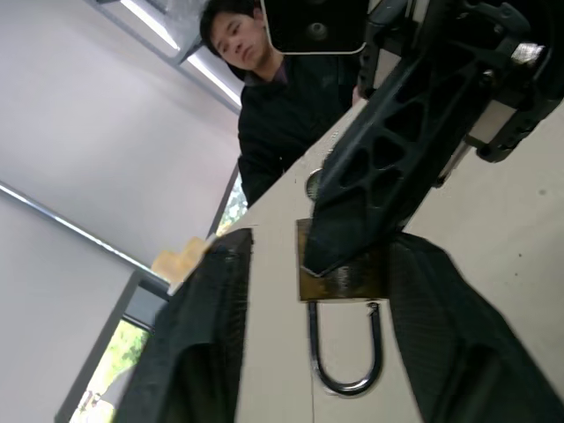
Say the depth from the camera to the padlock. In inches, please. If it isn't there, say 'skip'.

3.7 in.

